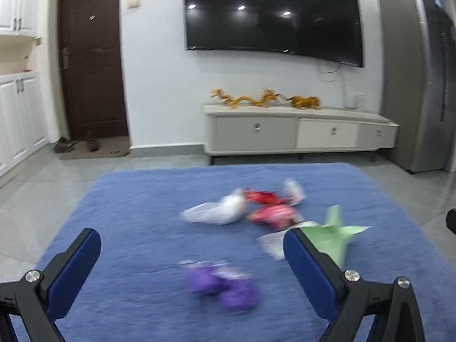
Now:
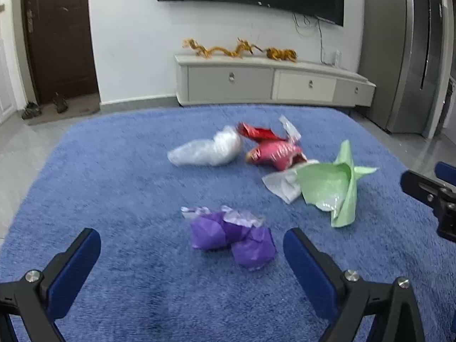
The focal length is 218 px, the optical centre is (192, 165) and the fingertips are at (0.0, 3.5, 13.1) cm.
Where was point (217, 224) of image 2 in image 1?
[210, 275]
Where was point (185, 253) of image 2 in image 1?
[183, 295]
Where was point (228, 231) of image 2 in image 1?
[220, 281]
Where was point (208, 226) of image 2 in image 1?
[203, 276]
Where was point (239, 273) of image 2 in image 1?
[224, 315]
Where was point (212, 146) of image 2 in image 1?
[219, 208]
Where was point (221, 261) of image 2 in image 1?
[211, 304]
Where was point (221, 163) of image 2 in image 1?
[227, 222]
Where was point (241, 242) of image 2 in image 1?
[229, 290]
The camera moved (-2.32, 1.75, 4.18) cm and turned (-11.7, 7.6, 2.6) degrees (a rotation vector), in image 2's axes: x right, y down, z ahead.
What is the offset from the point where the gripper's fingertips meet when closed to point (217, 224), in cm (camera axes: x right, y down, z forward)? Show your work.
In image 1: (210, 275)
Lens distortion: noticeable, but triangulation still works here
Corrected for the turn = (210, 275) rotated by (11.7, -7.6, -2.6) degrees = (184, 223)
Disparity in x = 184 - 217 = -33 px
Pixels from centre = 184 - 192 = -8 px
Depth = (focal length * move right - pixels from centre * move ahead) / disparity = (218 * (-2.32) - (-8) * 4.18) / (-33) = (-505.76 - (-33.44)) / (-33) = -472.32 / (-33) = 14.3 cm
Right of the camera = (x - centre x) * depth / focal length = (217 - 192) * 14.3 / 218 = 1.6 cm
Down from the camera = (y - centre y) * depth / focal length = (224 - 165) * 14.3 / 218 = 3.9 cm
From the fingertips = (right, down, depth) - fingertips = (1.6, 3.9, 14.3) - (0.0, 3.5, 13.1) = (1.6, 0.4, 1.2) cm
If I closed now, would that point be between the fingertips? maybe
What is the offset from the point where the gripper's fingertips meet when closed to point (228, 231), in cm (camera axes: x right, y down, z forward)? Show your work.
In image 1: (220, 281)
Lens distortion: noticeable, but triangulation still works here
Corrected for the turn = (220, 281) rotated by (11.7, -7.6, -2.6) degrees = (194, 227)
Disparity in x = 194 - 228 = -34 px
Pixels from centre = 194 - 192 = 2 px
Depth = (focal length * move right - pixels from centre * move ahead) / disparity = (218 * (-2.32) - 2 * 4.18) / (-34) = (-505.76 - 8.36) / (-34) = -514.12 / (-34) = 15.1 cm
Right of the camera ≈ 2.6 cm
Down from the camera ≈ 4.8 cm
From the fingertips = (right, down, depth) - fingertips = (2.6, 4.8, 15.1) - (0.0, 3.5, 13.1) = (2.6, 1.3, 2.0) cm
If I closed now, would that point be between the fingertips? no
